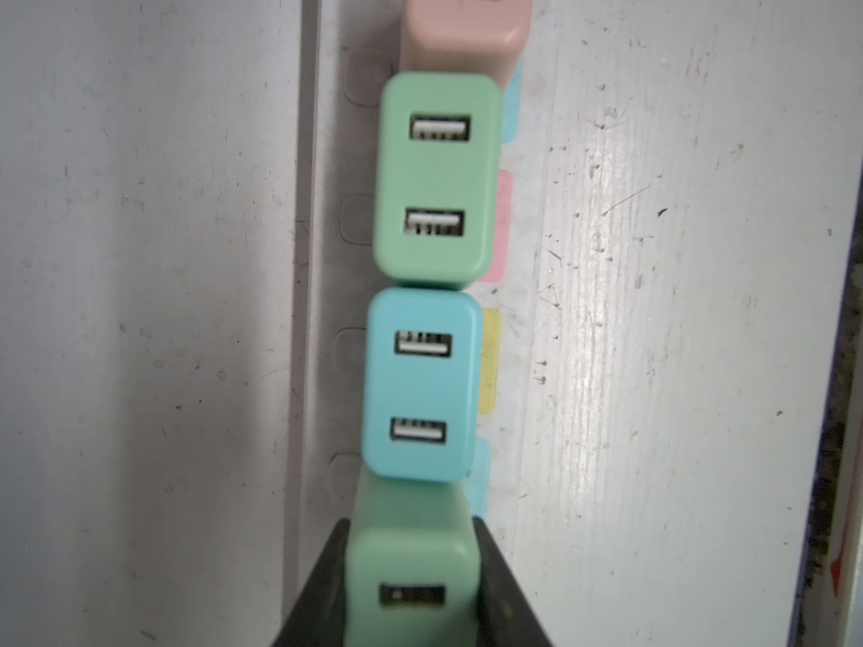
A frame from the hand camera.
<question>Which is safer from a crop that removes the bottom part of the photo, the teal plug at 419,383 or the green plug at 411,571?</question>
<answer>The teal plug</answer>
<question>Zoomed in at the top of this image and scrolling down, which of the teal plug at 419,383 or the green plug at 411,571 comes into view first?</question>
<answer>The teal plug</answer>
